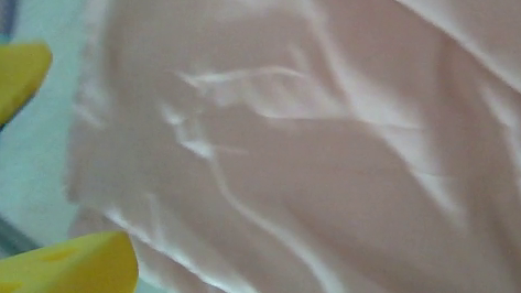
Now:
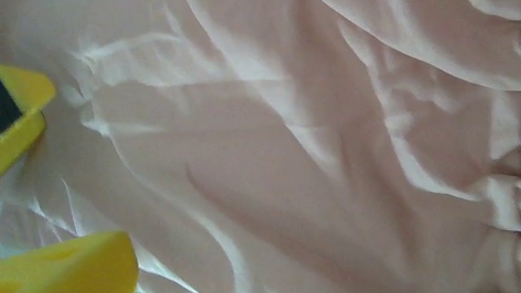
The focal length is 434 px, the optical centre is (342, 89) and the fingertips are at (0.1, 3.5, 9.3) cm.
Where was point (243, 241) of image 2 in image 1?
[351, 281]
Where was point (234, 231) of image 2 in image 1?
[340, 269]
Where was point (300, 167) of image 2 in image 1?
[420, 213]
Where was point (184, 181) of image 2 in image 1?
[287, 212]
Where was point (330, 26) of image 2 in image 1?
[470, 85]
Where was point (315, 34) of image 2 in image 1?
[452, 90]
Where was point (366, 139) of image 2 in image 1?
[492, 194]
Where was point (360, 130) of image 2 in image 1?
[488, 185]
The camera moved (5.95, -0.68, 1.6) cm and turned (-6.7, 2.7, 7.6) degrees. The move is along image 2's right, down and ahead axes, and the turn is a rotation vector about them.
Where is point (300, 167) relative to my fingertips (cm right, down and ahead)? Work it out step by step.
Same point in image 1: (420, 213)
Lens distortion: small
Without the rotation = (420, 213) rotated by (6.7, -2.7, -7.6) degrees = (409, 149)
Shift in x = 409 − 300 = 109 px
Pixels from centre = 409 − 342 = 67 px
Depth = (focal length × move right − pixels from centre × move ahead) ÷ shift = (434 × 5.95 − 67 × 1.6) ÷ 109 = (2582.3 − 107.2) ÷ 109 = 2475.1 ÷ 109 = 22.7 cm
Right of the camera = (x − centre x) × depth ÷ focal length = (300 − 342) × 22.7 ÷ 434 = -2.2 cm
Down from the camera = (y − centre y) × depth ÷ focal length = (167 − 89) × 22.7 ÷ 434 = 4.1 cm
From the fingertips = (right, down, depth) − fingertips = (-2.2, 4.1, 22.7) − (0.1, 3.5, 9.3) = (-2.3, 0.6, 13.4) cm
If I closed now, would that point be between the fingertips? no
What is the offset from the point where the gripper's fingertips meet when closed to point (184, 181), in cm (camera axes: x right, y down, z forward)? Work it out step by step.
Same point in image 1: (287, 212)
Lens distortion: small
Without the rotation = (287, 212) rotated by (6.7, -2.7, -7.6) degrees = (281, 167)
Shift in x = 281 − 184 = 97 px
Pixels from centre = 281 − 342 = -61 px
Depth = (focal length × move right − pixels from centre × move ahead) ÷ shift = (434 × 5.95 − (-61) × 1.6) ÷ 97 = (2582.3 − (-97.6)) ÷ 97 = 2679.9 ÷ 97 = 27.6 cm
Right of the camera = (x − centre x) × depth ÷ focal length = (184 − 342) × 27.6 ÷ 434 = -10.0 cm
Down from the camera = (y − centre y) × depth ÷ focal length = (181 − 89) × 27.6 ÷ 434 = 5.9 cm
From the fingertips = (right, down, depth) − fingertips = (-10.0, 5.9, 27.6) − (0.1, 3.5, 9.3) = (-10.1, 2.4, 18.3) cm
If I closed now, would that point be between the fingertips? no
